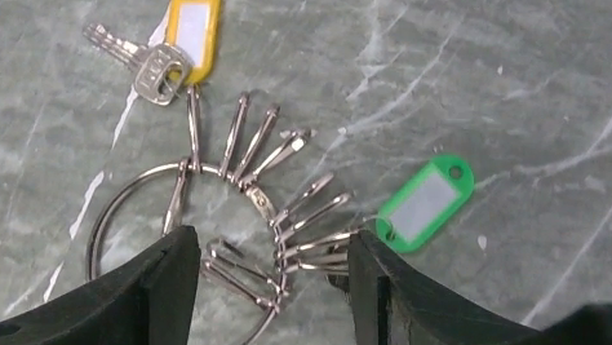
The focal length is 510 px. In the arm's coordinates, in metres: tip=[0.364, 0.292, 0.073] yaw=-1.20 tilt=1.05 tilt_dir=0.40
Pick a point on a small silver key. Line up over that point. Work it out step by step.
Small silver key: pixel (155, 63)
Spot straight below the gripper: (291, 243)
Error right in the image ≈ -0.060 m
Error up in the image ≈ 0.077 m
Image right, in the arm's axes = (cos(yaw), sin(yaw)) = (cos(-1.20), sin(-1.20)) = (0.362, -0.932)
Image up, in the arm's axes = (-sin(yaw), cos(yaw)) = (0.932, 0.362)
Move = error right * image right + error up * image up = -0.060 * (0.362, -0.932) + 0.077 * (0.932, 0.362) = (0.050, 0.084) m
Goal = tip + move = (0.364, 0.292) + (0.050, 0.084) = (0.414, 0.376) m
Distance to move = sqrt(0.050^2 + 0.084^2) = 0.098 m
Already lined up (within 0.02 m)? 0.098 >= 0.02, so no
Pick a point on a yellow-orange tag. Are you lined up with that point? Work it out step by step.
Yellow-orange tag: pixel (195, 0)
Spot straight below the gripper: (291, 243)
Error right in the image ≈ -0.044 m
Error up in the image ≈ 0.106 m
Image right, in the arm's axes = (cos(yaw), sin(yaw)) = (cos(-1.20), sin(-1.20)) = (0.362, -0.932)
Image up, in the arm's axes = (-sin(yaw), cos(yaw)) = (0.932, 0.362)
Move = error right * image right + error up * image up = -0.044 * (0.362, -0.932) + 0.106 * (0.932, 0.362) = (0.083, 0.079) m
Goal = tip + move = (0.364, 0.292) + (0.083, 0.079) = (0.447, 0.371) m
Distance to move = sqrt(0.083^2 + 0.079^2) = 0.115 m
Lined up (within 0.02 m)? 0.115 >= 0.02, so no
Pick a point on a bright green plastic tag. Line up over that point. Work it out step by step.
Bright green plastic tag: pixel (439, 190)
Spot straight below the gripper: (291, 243)
Error right in the image ≈ 0.061 m
Error up in the image ≈ 0.022 m
Image right, in the arm's axes = (cos(yaw), sin(yaw)) = (cos(-1.20), sin(-1.20)) = (0.362, -0.932)
Image up, in the arm's axes = (-sin(yaw), cos(yaw)) = (0.932, 0.362)
Move = error right * image right + error up * image up = 0.061 * (0.362, -0.932) + 0.022 * (0.932, 0.362) = (0.043, -0.049) m
Goal = tip + move = (0.364, 0.292) + (0.043, -0.049) = (0.407, 0.243) m
Distance to move = sqrt(0.043^2 + (-0.049)^2) = 0.065 m
Already lined up (within 0.02 m)? 0.065 >= 0.02, so no
